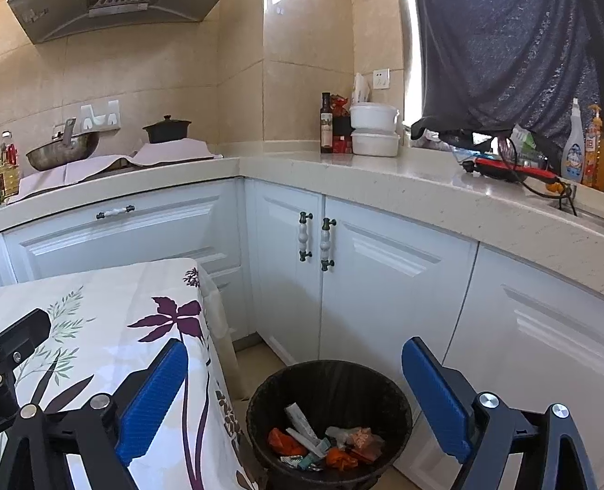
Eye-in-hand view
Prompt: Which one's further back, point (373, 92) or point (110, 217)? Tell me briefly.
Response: Point (373, 92) is further away.

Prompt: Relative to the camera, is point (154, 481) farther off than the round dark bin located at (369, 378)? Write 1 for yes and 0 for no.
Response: 0

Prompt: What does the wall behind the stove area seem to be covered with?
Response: It seems to be covered with beige, glossy tiles.

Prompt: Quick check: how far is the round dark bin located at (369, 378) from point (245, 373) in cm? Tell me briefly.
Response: Close to 64.8 centimetres.

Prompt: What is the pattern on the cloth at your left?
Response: Purple flowers and green leafy sprigs

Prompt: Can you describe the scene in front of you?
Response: I'm in a kitchen with pale cabinets and a light countertop running around the corner. There are pots, bottles and white containers on the counter, and a dark curtain hangs over the window at the right. My two blue-padded fingers are open in front, with a cloth-covered surface on the left and an open waste bin on the floor between them.

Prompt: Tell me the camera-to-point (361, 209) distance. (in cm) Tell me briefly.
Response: Close to 52.8 centimetres.

